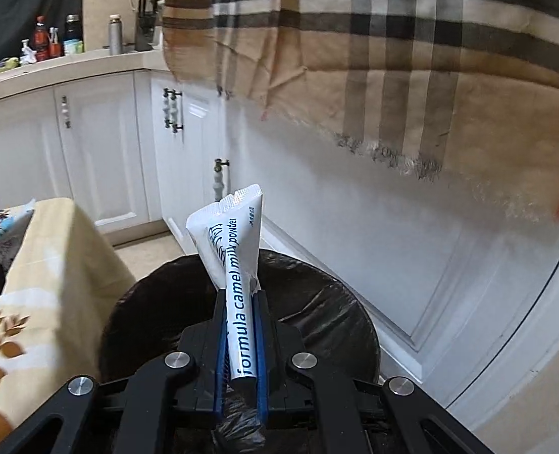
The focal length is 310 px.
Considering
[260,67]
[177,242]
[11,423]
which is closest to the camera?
[11,423]

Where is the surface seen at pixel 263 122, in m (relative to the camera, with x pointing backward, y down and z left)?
(-0.472, -0.164, 0.022)

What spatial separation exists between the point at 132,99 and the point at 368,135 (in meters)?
0.98

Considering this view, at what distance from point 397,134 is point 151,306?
314mm

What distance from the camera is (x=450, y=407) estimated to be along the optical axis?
0.29 metres

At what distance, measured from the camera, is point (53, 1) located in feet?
2.98

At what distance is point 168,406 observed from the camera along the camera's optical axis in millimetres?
61

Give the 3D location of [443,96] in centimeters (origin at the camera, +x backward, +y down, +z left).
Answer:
(-19.4, -9.5, -12.5)

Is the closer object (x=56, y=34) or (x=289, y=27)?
(x=289, y=27)

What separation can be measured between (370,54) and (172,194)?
92.7cm

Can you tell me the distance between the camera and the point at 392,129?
239 millimetres

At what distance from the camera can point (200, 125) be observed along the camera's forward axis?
0.68 meters

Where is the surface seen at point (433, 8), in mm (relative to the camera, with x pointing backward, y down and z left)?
(-165, -157, -118)

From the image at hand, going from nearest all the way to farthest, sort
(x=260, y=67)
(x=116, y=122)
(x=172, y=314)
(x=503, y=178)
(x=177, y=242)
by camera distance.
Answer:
(x=503, y=178) → (x=260, y=67) → (x=172, y=314) → (x=116, y=122) → (x=177, y=242)

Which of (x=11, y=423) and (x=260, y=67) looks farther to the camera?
(x=260, y=67)

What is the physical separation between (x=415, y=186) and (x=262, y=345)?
25.4 centimetres

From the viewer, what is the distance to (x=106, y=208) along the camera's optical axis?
109.5 centimetres

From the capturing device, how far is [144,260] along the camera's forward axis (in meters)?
1.14

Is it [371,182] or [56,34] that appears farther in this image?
[56,34]

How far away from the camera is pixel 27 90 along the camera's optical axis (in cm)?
68.0

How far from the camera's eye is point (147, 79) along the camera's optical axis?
94.1 centimetres

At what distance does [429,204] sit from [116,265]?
40.4 cm

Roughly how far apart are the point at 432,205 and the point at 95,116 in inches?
41.61
